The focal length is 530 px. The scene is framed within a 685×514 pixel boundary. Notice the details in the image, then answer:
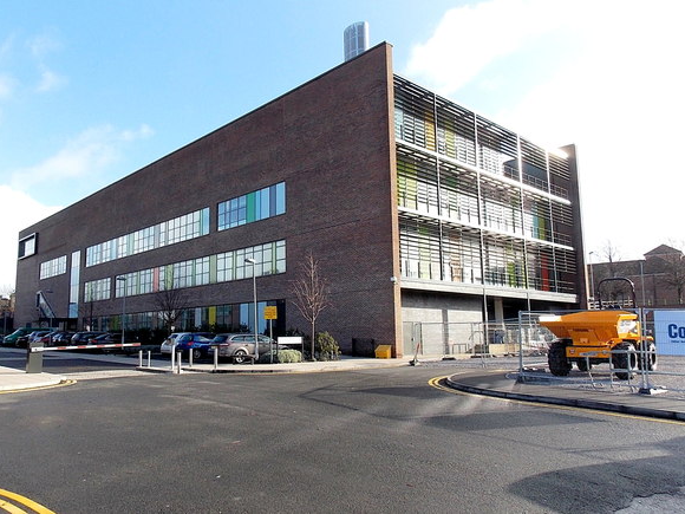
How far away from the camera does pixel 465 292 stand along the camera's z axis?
34.9 m

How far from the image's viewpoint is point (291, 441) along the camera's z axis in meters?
7.64

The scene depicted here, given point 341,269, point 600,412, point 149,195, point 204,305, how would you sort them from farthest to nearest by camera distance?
1. point 149,195
2. point 204,305
3. point 341,269
4. point 600,412

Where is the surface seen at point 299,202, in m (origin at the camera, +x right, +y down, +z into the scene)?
(-2.93, -3.70, 36.31)

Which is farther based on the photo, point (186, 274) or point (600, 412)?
point (186, 274)

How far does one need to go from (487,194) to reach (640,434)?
3414cm

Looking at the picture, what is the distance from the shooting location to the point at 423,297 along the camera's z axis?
110 feet

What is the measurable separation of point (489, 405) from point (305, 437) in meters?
4.70

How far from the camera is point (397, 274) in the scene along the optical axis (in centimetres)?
2986

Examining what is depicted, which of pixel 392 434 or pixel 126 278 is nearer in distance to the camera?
pixel 392 434

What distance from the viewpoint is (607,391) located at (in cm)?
1217

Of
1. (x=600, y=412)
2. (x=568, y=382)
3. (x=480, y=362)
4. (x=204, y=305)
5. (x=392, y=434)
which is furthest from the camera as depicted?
(x=204, y=305)

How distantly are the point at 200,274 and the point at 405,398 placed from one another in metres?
36.3

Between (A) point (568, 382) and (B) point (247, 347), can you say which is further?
(B) point (247, 347)

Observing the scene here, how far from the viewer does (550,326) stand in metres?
14.6

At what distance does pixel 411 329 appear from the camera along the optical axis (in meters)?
31.7

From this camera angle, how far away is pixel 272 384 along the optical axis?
51.9 ft

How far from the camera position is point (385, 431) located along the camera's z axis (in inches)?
324

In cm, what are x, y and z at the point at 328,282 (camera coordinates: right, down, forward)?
(-84, 162, 3336)

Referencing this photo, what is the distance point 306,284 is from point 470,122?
57.0ft

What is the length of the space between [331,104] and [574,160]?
26.1m

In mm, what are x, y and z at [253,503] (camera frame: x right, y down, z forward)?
(-832, 2305, 4989)

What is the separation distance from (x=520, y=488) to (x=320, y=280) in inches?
1128
